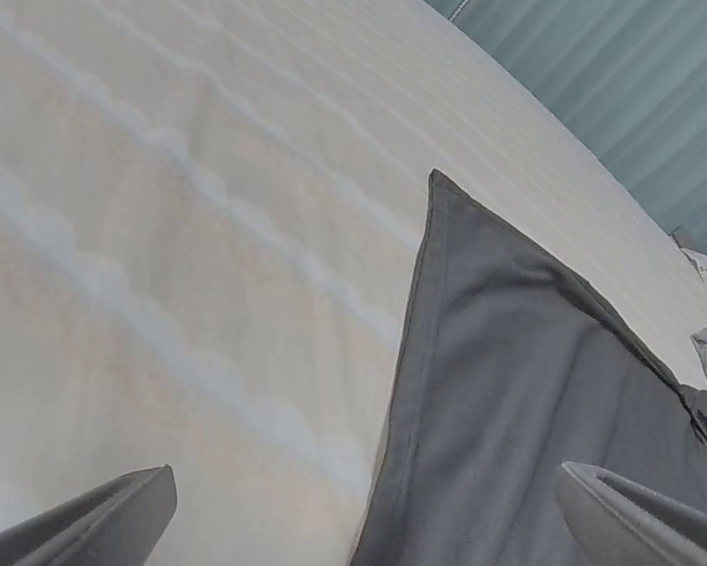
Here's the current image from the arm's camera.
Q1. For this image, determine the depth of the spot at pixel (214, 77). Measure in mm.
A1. Depth: 242 mm.

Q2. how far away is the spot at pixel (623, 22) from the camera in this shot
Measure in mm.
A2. Looks like 1118 mm.

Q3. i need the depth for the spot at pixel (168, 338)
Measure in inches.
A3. The depth is 5.5 in.

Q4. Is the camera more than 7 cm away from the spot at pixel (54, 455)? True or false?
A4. True.

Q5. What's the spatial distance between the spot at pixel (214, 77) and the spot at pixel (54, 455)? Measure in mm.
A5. Best guess: 231 mm.

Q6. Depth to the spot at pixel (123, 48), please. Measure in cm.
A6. The depth is 20.7 cm.

